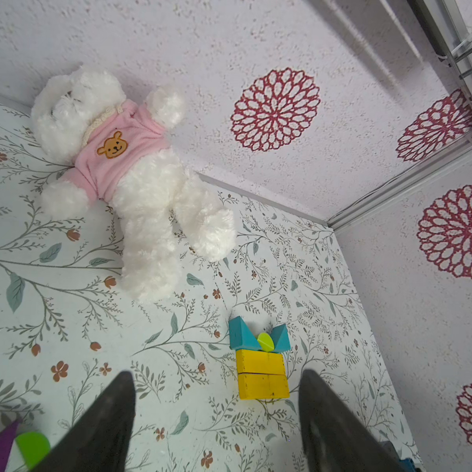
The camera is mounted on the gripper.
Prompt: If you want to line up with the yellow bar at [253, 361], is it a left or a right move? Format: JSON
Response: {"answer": "right"}

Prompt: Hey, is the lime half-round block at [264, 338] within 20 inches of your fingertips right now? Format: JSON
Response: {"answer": true}

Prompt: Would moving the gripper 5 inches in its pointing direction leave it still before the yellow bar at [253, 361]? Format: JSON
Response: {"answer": true}

